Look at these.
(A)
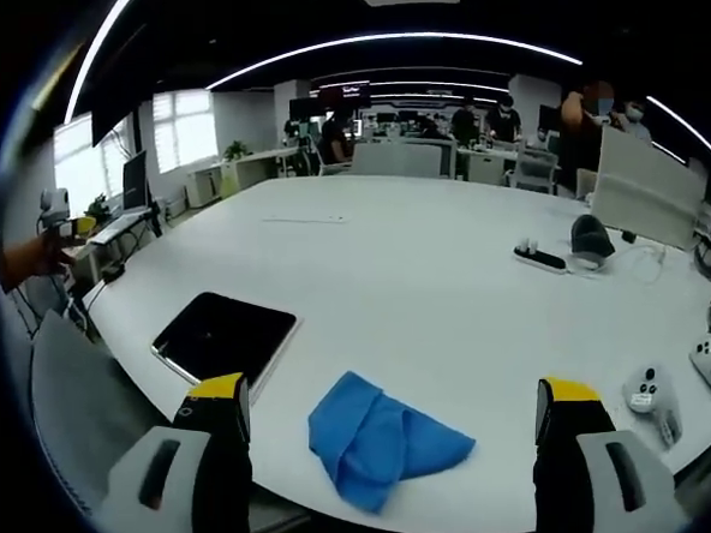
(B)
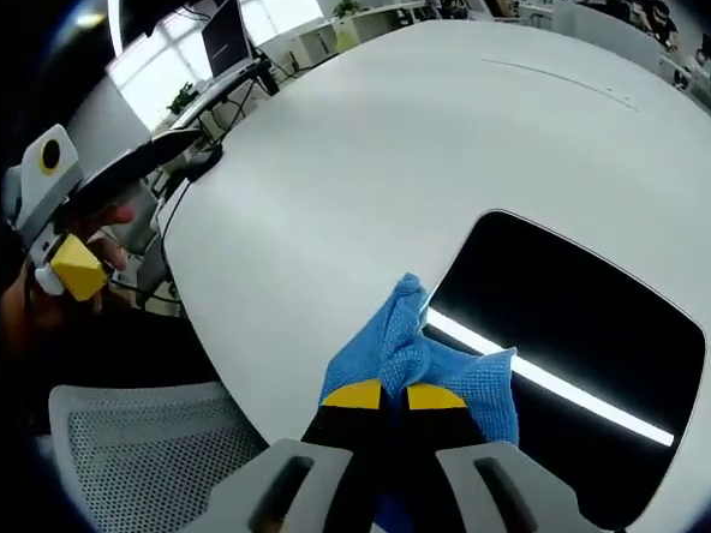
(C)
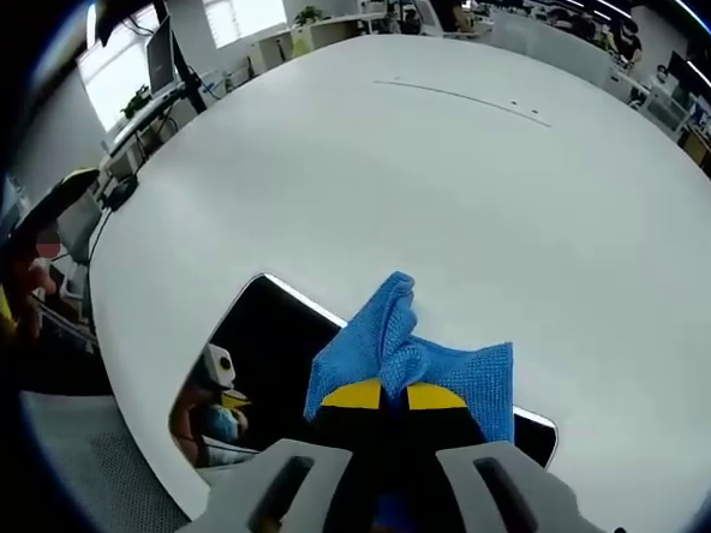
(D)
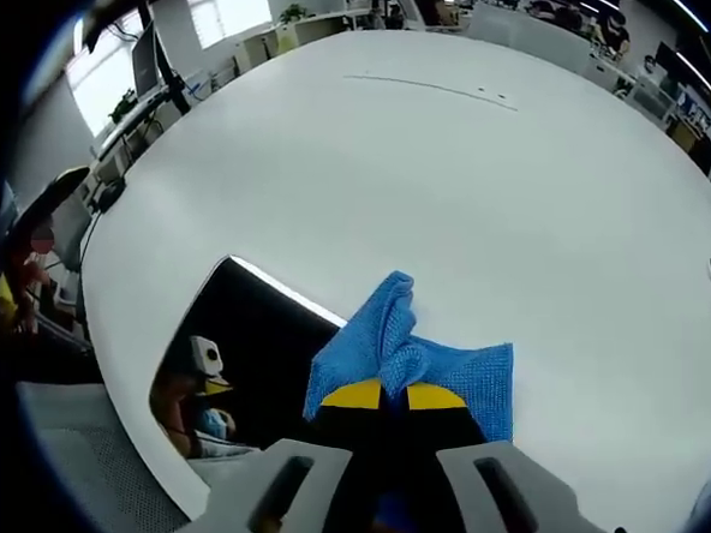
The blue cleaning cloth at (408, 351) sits 99 mm from the camera.
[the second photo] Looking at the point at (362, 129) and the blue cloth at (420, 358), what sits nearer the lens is the blue cloth at (420, 358).
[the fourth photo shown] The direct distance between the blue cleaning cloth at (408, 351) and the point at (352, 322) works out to 40 mm.
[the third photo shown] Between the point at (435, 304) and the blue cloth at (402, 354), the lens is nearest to the blue cloth at (402, 354).
